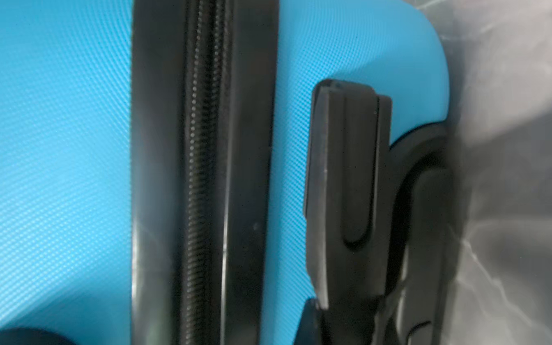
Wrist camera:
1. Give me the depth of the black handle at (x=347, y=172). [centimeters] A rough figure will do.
8
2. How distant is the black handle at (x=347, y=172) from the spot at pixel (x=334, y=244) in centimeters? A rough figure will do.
2
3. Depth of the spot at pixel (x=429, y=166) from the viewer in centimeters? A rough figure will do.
9
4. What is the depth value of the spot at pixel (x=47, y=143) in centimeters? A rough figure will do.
9
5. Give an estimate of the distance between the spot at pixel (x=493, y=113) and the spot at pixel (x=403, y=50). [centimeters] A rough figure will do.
4
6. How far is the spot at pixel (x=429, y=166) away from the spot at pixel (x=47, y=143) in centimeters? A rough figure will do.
12
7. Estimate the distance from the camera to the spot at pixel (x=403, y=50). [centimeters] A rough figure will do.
9
